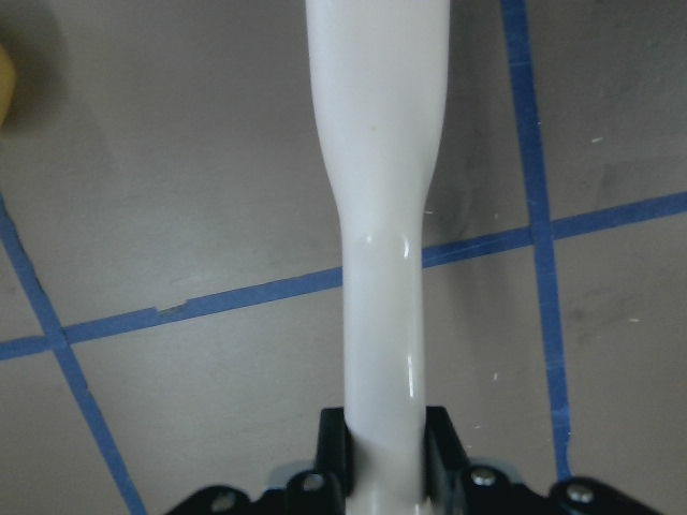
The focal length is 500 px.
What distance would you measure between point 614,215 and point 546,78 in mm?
72

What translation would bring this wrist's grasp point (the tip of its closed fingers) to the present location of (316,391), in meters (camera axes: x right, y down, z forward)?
(-0.027, 0.012, 0.102)

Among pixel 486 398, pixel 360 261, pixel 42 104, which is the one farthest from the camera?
pixel 486 398

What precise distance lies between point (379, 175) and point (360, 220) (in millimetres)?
14

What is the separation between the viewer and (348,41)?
13.5 centimetres

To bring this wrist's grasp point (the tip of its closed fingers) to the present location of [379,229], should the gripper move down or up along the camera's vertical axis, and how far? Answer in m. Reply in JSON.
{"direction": "up", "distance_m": 0.066}

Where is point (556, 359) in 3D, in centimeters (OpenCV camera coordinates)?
(11.0, 5.2, 25.8)

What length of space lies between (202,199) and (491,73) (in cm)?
13.8

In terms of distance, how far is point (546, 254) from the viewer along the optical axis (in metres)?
0.239

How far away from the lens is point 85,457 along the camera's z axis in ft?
0.905

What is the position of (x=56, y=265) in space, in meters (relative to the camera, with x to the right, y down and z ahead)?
(-0.138, 0.003, 0.238)

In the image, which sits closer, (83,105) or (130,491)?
(83,105)

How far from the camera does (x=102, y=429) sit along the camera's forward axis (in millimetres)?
269

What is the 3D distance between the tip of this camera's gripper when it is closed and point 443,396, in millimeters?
113

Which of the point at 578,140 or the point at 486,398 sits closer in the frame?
the point at 578,140

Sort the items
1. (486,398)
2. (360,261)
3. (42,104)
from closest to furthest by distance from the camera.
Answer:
(360,261) → (42,104) → (486,398)

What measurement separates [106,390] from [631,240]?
27.4 cm

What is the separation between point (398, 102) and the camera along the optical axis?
0.136 metres

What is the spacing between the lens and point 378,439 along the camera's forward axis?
0.136m

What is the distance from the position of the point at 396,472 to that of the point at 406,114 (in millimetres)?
98

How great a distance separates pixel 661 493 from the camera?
0.289 m

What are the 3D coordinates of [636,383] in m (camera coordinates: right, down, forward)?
(0.154, 0.066, 0.263)

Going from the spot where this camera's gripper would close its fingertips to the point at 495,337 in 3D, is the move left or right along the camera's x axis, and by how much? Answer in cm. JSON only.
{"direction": "right", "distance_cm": 6.4}

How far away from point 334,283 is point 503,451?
0.452 ft

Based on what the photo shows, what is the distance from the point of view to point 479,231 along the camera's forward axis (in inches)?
9.24

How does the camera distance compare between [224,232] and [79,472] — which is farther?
[79,472]

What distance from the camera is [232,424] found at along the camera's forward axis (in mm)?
269
